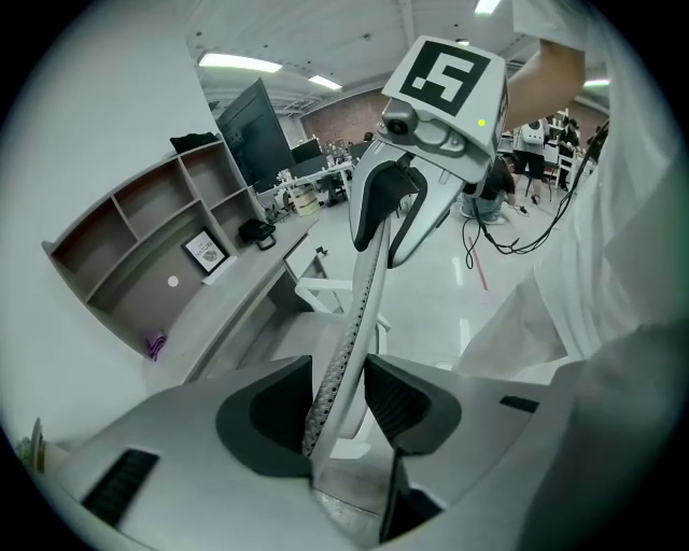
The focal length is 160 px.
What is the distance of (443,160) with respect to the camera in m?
0.101

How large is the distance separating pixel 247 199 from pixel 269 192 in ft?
9.838

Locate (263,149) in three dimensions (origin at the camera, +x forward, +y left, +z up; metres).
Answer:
(0.957, 0.588, 0.947)

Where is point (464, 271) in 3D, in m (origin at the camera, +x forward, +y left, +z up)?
(1.099, -0.960, 0.031)

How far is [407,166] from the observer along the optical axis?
0.134m

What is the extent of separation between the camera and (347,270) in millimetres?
1553

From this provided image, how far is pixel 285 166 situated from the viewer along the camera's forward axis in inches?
40.78

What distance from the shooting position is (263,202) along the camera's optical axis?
11.258ft

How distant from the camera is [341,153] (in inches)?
89.77

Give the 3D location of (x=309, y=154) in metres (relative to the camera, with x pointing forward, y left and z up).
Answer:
(2.318, 0.546, 2.034)

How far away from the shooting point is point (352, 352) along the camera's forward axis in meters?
0.101

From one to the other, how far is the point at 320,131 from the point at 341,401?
250.78 inches

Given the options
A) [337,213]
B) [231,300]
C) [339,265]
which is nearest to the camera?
[231,300]

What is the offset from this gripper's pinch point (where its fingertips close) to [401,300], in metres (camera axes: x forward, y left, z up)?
(0.994, -0.408, -0.125)

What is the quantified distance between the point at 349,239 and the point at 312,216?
4.783 ft

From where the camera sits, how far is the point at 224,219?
0.740m

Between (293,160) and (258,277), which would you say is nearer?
(258,277)

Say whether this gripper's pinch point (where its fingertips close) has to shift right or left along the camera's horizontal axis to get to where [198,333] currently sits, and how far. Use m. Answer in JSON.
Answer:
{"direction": "left", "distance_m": 0.472}

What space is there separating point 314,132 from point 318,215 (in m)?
3.808

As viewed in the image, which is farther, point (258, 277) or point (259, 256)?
point (259, 256)

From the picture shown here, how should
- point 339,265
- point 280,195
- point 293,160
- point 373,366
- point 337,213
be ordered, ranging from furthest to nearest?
point 280,195 → point 337,213 → point 339,265 → point 293,160 → point 373,366

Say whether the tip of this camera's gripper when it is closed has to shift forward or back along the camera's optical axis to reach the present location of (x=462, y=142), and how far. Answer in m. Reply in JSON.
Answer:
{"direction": "back", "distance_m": 0.026}

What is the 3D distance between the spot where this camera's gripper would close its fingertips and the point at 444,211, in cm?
12.7

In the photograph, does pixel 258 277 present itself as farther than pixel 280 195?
No

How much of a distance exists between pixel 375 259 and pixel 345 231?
6.927ft

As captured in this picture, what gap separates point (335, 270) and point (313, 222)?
870 mm

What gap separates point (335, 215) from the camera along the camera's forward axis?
9.012 feet
